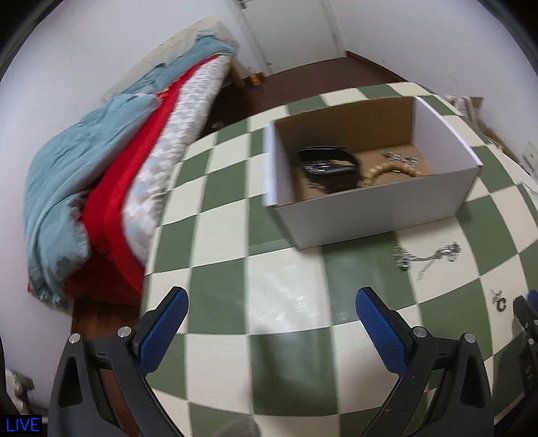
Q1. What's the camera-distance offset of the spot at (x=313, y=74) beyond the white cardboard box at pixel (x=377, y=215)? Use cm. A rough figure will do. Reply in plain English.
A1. It's 128 cm deeper.

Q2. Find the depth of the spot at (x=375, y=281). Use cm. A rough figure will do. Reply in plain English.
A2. Maybe 15 cm.

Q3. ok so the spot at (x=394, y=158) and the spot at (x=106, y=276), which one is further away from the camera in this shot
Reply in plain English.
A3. Looks like the spot at (x=106, y=276).

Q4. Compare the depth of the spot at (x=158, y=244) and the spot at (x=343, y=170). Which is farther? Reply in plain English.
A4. The spot at (x=158, y=244) is the more distant one.

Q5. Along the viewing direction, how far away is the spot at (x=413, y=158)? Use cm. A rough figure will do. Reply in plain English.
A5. Approximately 19 cm.

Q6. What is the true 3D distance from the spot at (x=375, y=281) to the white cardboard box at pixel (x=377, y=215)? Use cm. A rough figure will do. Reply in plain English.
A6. Around 5 cm.

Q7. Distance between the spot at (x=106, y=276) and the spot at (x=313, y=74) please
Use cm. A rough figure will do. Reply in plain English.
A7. 198 cm

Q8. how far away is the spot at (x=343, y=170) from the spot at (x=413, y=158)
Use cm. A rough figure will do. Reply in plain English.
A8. It comes to 11 cm.

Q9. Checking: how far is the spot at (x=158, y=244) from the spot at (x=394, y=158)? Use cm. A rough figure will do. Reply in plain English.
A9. Somewhere around 33 cm.

